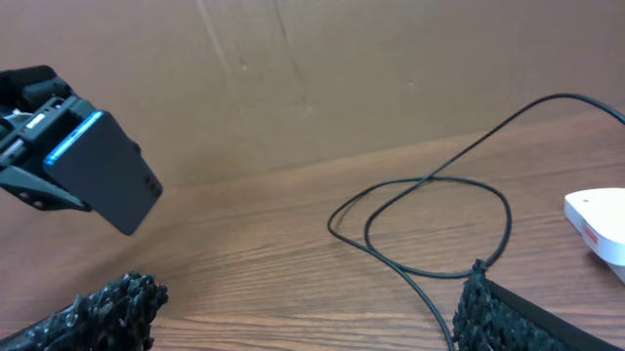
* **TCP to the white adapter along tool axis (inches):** 8
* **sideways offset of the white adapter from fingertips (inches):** 11 to the right
